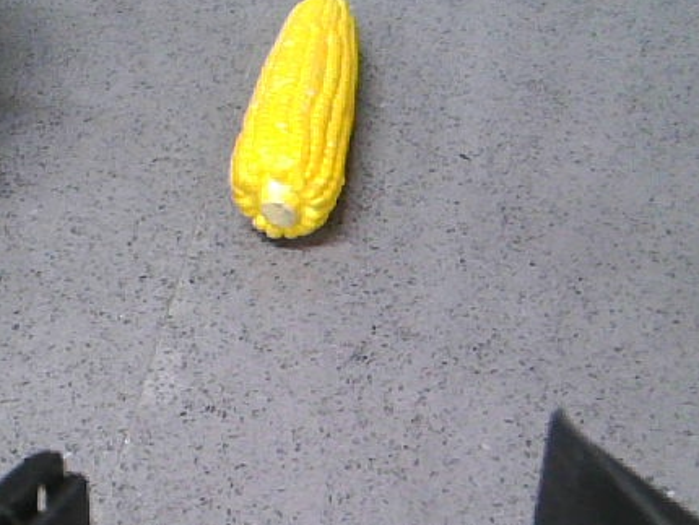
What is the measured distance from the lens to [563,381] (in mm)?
323

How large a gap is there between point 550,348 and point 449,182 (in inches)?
4.08

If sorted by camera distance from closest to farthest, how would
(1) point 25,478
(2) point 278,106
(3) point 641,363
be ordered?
(1) point 25,478, (3) point 641,363, (2) point 278,106

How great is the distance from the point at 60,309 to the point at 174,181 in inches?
3.56

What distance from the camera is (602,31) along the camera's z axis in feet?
1.59

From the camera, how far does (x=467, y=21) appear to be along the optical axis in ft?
1.61

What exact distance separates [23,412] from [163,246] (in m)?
0.10

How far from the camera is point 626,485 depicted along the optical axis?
97 millimetres

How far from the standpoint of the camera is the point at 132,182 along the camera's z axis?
390 mm

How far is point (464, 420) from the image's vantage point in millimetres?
310

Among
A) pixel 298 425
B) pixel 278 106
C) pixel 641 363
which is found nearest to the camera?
pixel 298 425

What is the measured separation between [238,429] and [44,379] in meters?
0.08

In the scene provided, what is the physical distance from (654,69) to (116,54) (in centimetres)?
30.3

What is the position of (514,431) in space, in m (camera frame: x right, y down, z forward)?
(0.062, 0.064, 0.307)

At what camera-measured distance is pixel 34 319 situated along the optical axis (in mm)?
333

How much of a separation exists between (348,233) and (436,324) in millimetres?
64

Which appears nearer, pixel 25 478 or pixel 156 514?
pixel 25 478

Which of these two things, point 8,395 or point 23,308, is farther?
point 23,308

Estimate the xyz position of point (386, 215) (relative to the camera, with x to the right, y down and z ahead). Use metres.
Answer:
(0.017, -0.022, 0.381)

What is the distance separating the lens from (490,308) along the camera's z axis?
1.136 feet

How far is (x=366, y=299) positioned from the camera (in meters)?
0.35

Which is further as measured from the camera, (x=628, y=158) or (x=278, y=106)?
(x=628, y=158)

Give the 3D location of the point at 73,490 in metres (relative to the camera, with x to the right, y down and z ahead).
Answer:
(-0.037, 0.031, 0.105)
